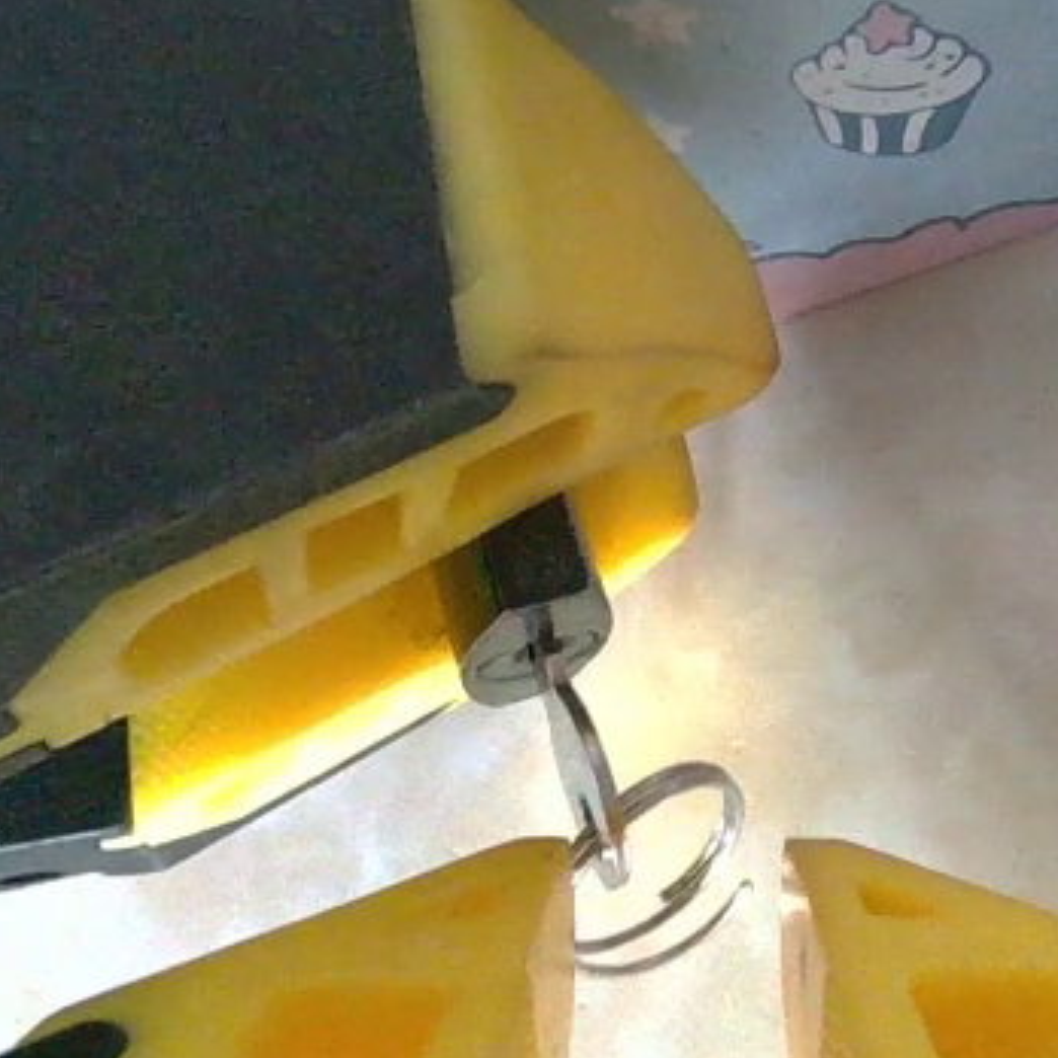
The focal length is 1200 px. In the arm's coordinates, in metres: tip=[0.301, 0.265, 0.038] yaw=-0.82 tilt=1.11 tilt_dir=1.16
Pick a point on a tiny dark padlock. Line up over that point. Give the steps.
Tiny dark padlock: at (515, 612)
Spot straight below the gripper: (866, 934)
Offset right in the image ~ -0.009 m
Offset up in the image ~ 0.022 m
Image right, in the arm's axes = (cos(yaw), sin(yaw)) = (cos(-0.82), sin(-0.82)) = (0.682, -0.731)
Image up, in the arm's axes = (-sin(yaw), cos(yaw)) = (0.731, 0.682)
Move = offset right * image right + offset up * image up = -0.009 * (0.682, -0.731) + 0.022 * (0.731, 0.682) = (0.010, 0.022) m
New position = tip + move = (0.301, 0.265) + (0.010, 0.022) = (0.311, 0.287) m
Length of the move = sqrt(0.010**2 + 0.022**2) = 0.024 m
Lined up before moving (within 0.02 m)? 0.024 >= 0.02, so no
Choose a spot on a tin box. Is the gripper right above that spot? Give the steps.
Tin box: at (1038, 10)
Spot straight below the gripper: (866, 934)
Offset right in the image ~ 0.042 m
Offset up in the image ~ 0.066 m
Image right, in the arm's axes = (cos(yaw), sin(yaw)) = (cos(-0.82), sin(-0.82)) = (0.682, -0.731)
Image up, in the arm's axes = (-sin(yaw), cos(yaw)) = (0.731, 0.682)
Move = offset right * image right + offset up * image up = 0.042 * (0.682, -0.731) + 0.066 * (0.731, 0.682) = (0.077, 0.014) m
New position = tip + move = (0.301, 0.265) + (0.077, 0.014) = (0.378, 0.279) m
Length of the move = sqrt(0.077**2 + 0.014**2) = 0.078 m
Lined up (within 0.02 m)? 0.078 >= 0.02, so no
